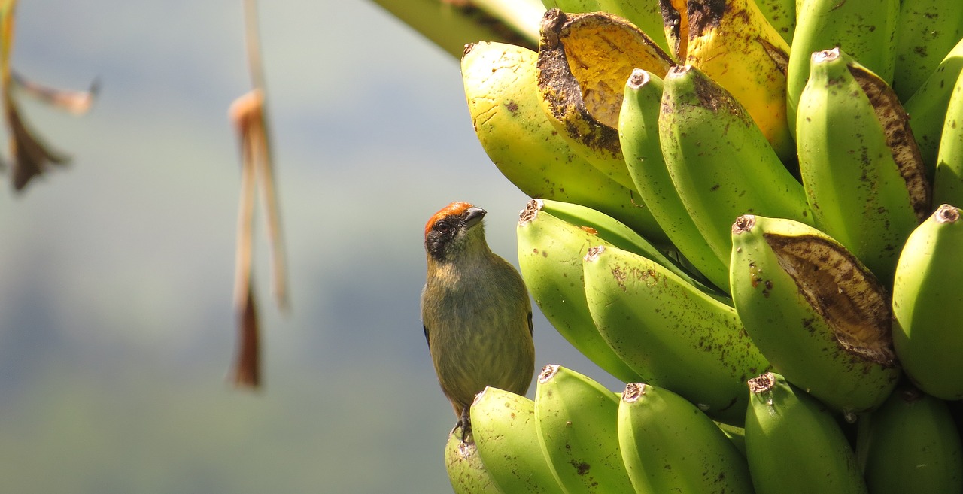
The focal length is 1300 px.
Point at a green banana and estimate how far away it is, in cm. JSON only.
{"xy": [860, 162], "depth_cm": 50.9}
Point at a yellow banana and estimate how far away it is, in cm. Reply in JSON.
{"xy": [536, 137], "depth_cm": 62.9}
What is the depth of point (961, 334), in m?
0.496
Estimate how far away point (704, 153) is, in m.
0.523
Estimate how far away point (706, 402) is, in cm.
56.0
